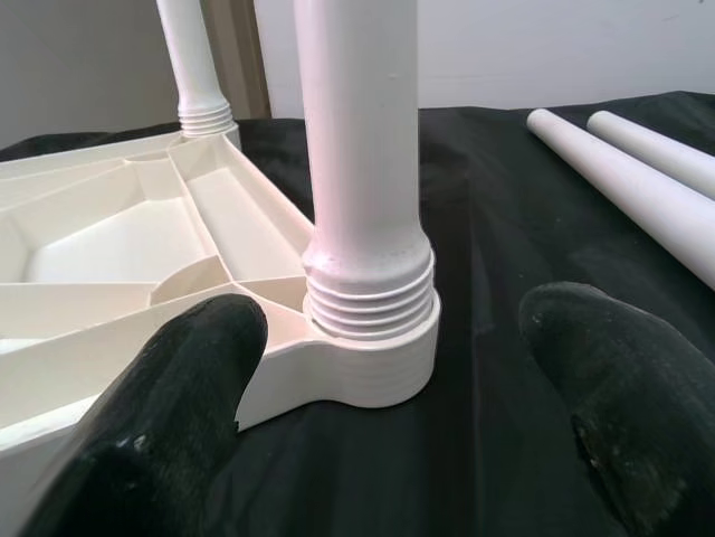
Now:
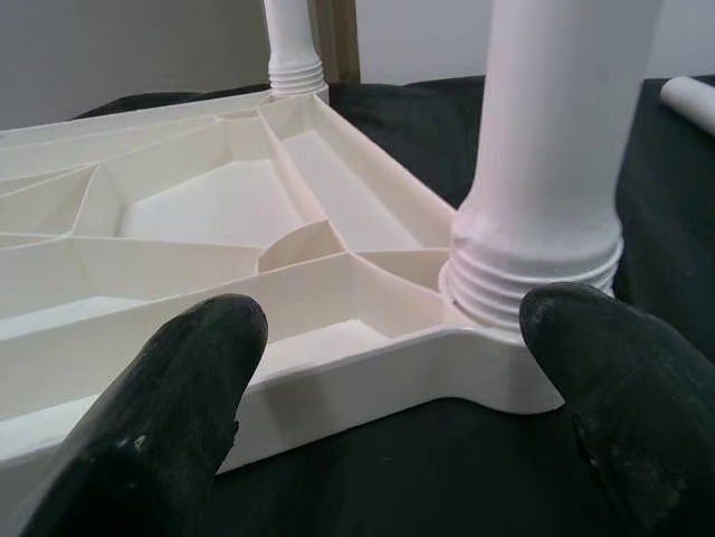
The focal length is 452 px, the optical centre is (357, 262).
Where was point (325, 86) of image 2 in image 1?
[234, 126]
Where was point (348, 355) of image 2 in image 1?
hidden
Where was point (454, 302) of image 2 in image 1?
[312, 319]
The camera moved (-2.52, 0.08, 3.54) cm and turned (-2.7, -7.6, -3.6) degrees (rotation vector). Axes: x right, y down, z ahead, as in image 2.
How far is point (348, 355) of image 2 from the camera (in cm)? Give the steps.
In image 1: hidden, so can't triangulate
Estimated depth: about 13.2 cm
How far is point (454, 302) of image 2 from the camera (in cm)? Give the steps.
In image 1: (312, 319)
Lens distortion: small
Without the rotation = (312, 319) rotated by (2.7, 7.6, 3.6) degrees = (369, 296)
Shift in x = 369 - 454 = -85 px
Pixels from centre = 369 - 357 = 12 px
Depth = (focal length * move right - pixels from centre * move ahead) / shift = (452 * (-2.52) - 12 * 3.54) / (-85) = (-1139.04 - 42.48) / (-85) = -1181.52 / (-85) = 13.9 cm
